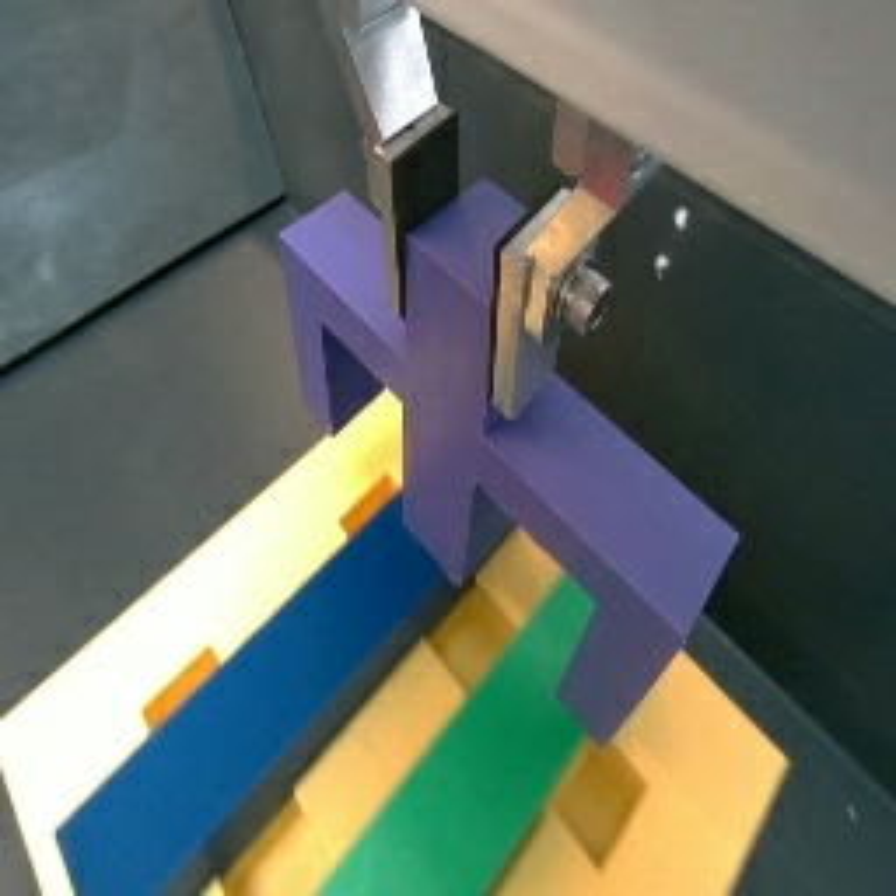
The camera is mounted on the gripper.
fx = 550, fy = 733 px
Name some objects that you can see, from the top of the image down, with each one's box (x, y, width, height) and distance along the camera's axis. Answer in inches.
blue bar: [56, 500, 399, 396]; 7.3 in
green bar: [322, 578, 273, 318]; 7.3 in

